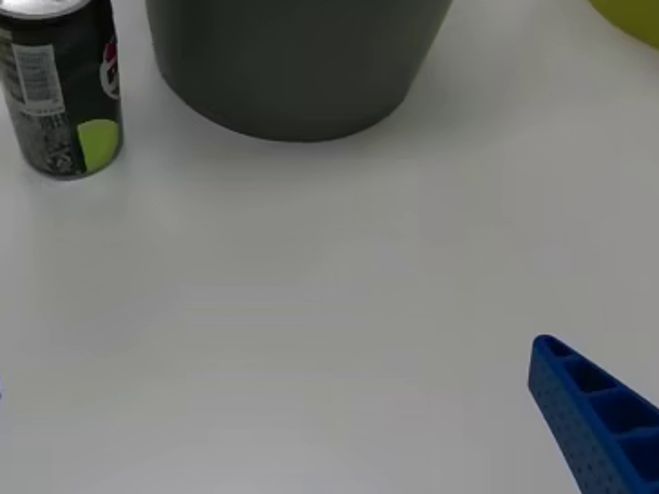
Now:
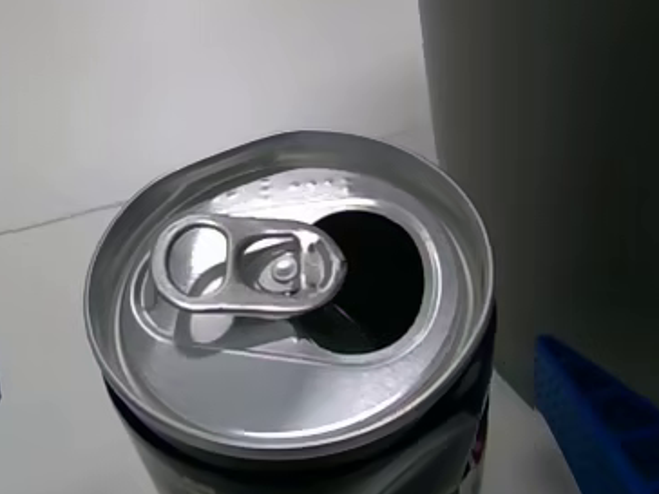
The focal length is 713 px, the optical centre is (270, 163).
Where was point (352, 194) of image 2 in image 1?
out of view
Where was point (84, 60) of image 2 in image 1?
out of view
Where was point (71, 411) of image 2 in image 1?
out of view
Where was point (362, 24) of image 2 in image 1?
out of view
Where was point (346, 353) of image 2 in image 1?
out of view
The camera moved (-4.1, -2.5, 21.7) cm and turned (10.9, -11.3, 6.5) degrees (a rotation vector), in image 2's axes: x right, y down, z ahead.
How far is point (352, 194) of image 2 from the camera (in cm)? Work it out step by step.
Same point in image 1: out of view, so can't triangulate
Depth ≈ 10.0 cm
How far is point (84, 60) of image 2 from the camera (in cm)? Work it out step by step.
Same point in image 1: out of view, so can't triangulate
Depth ≈ 34.5 cm
